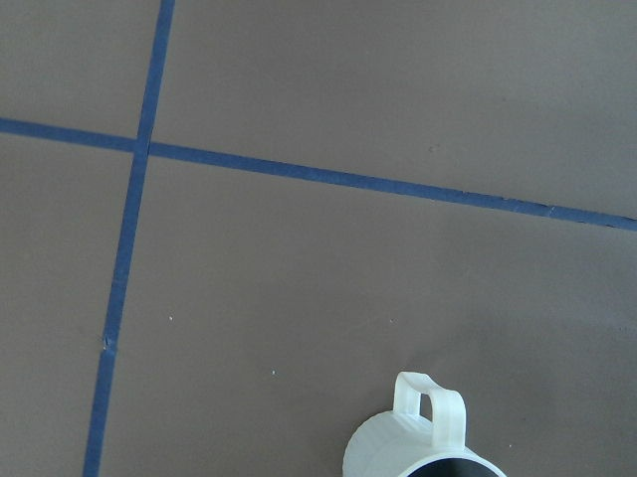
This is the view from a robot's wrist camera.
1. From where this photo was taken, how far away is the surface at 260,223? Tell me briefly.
About 32.7 centimeters from the camera.
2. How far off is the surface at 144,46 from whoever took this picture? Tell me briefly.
Roughly 32.8 centimeters.
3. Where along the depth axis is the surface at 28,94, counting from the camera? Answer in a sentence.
That's 31.5 centimeters.
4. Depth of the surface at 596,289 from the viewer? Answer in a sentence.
It's about 35.3 centimeters away.
